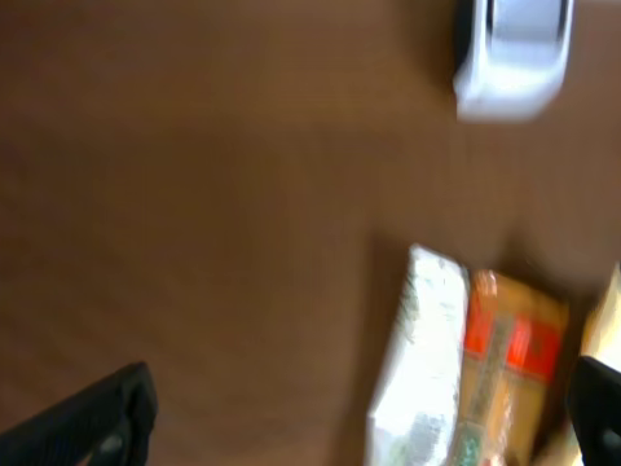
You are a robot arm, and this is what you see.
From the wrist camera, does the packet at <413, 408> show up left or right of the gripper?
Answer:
right
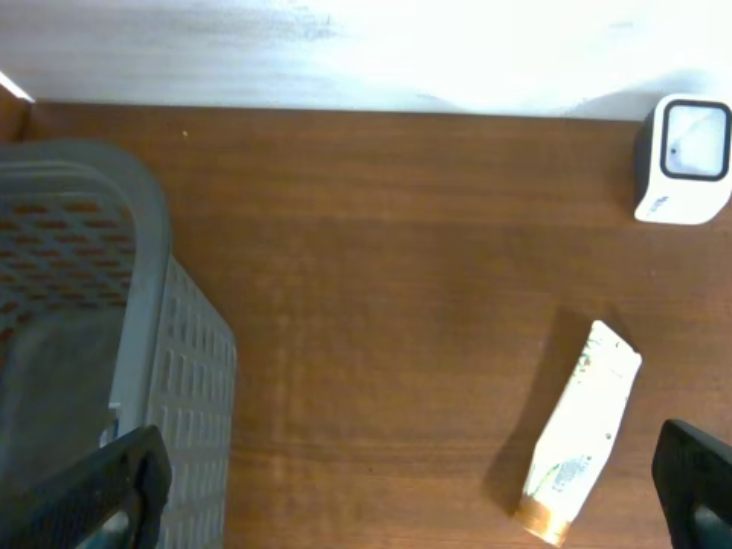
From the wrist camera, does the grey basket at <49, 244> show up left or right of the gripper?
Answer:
left
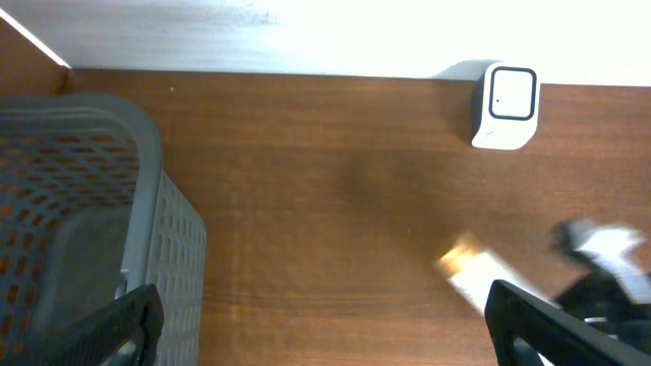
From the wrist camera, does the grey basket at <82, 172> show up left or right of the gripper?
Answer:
left
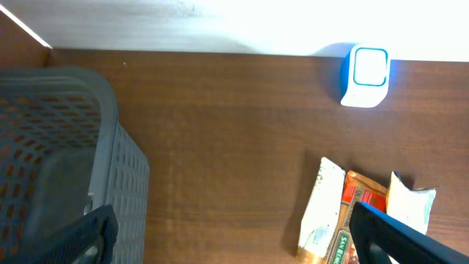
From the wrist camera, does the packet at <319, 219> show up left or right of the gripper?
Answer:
right
